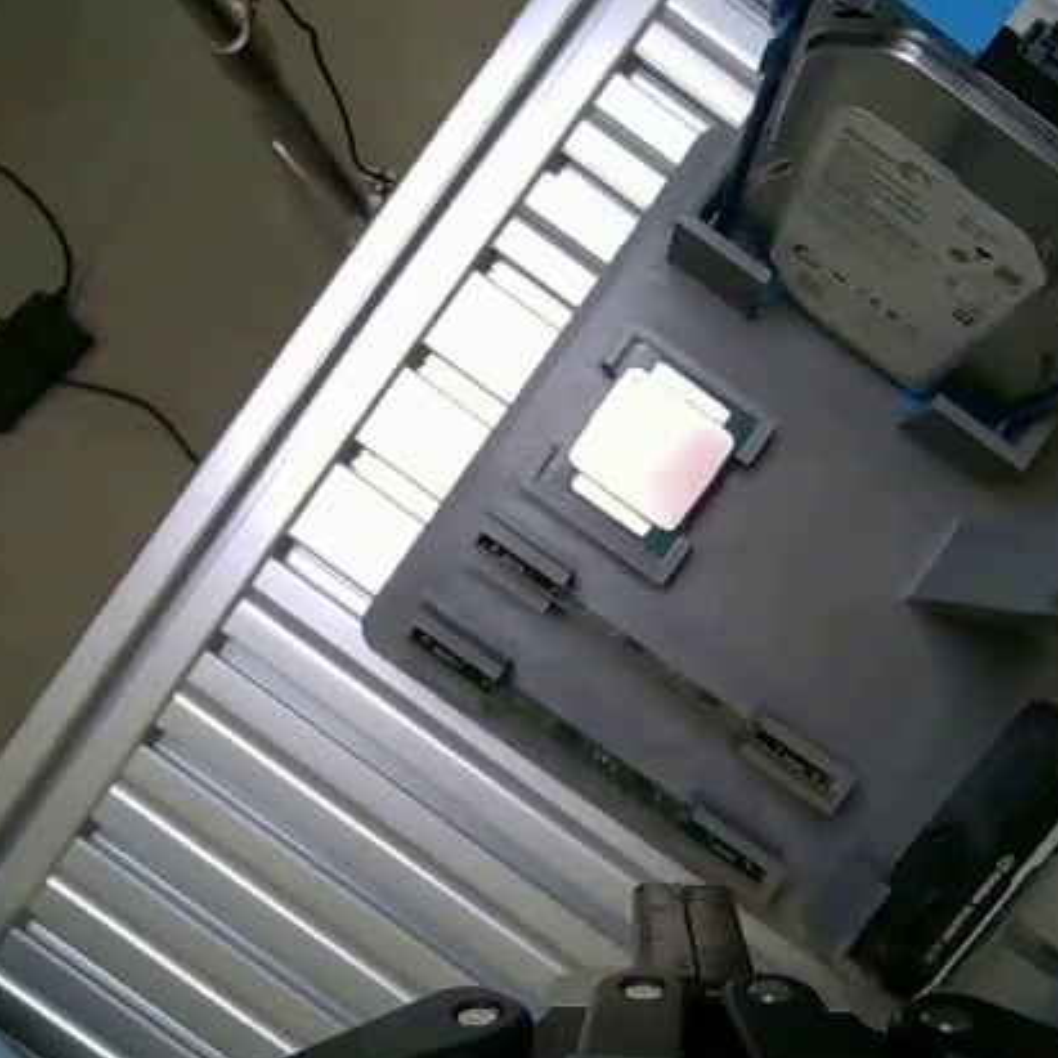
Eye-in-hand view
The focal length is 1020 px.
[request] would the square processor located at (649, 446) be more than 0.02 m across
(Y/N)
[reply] Y
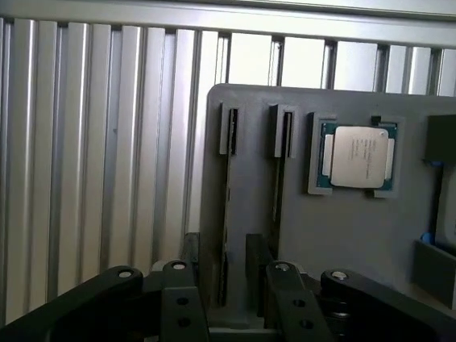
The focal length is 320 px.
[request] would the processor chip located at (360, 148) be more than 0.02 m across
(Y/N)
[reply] Y
